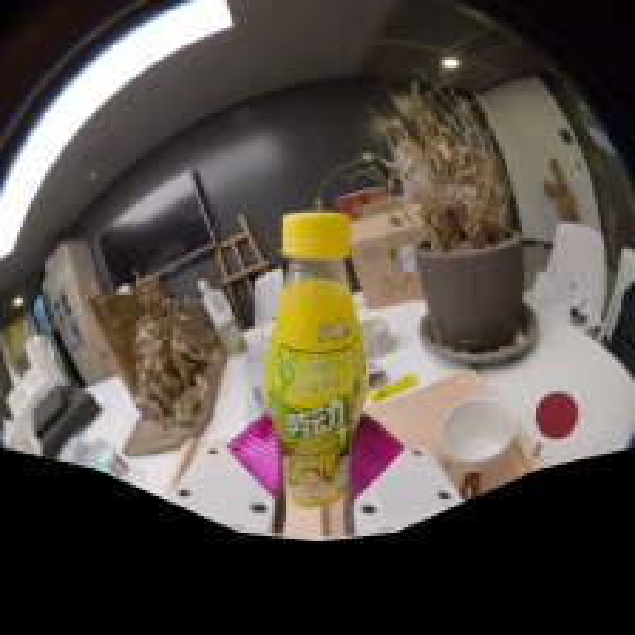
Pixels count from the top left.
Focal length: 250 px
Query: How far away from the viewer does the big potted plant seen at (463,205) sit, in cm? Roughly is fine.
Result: I'd estimate 35cm.
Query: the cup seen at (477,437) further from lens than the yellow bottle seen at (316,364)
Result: Yes.
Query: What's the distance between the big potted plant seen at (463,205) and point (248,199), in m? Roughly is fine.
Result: Approximately 2.24m.
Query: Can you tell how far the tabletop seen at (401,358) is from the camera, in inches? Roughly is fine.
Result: I'd say 19in.
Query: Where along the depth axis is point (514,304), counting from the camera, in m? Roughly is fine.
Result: Looks like 0.32m.
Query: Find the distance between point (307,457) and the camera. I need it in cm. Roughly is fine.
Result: Roughly 12cm.
